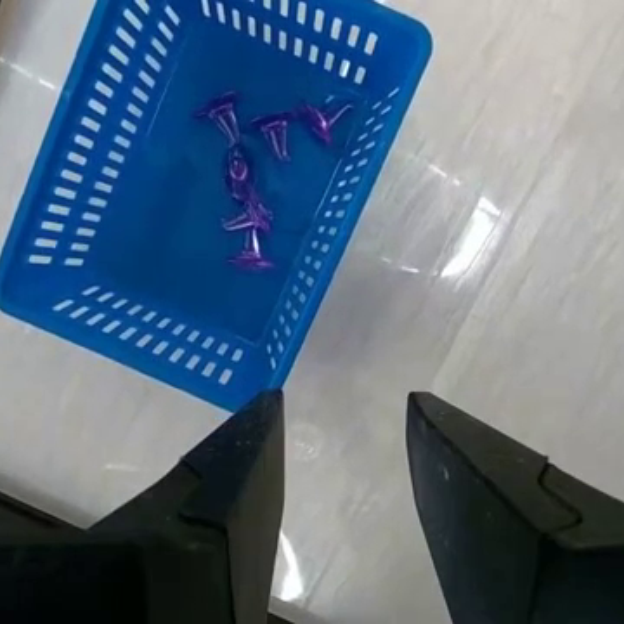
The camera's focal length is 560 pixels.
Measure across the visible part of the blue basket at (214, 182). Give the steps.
Real size ≈ 11.2 cm
Opposite edges: (57, 99), (352, 228)
Apparent size = sqrt((352 - 57)^2 + (228 - 99)^2) = 322 px
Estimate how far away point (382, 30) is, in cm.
19.4
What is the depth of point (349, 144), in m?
0.24
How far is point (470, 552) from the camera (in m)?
0.08
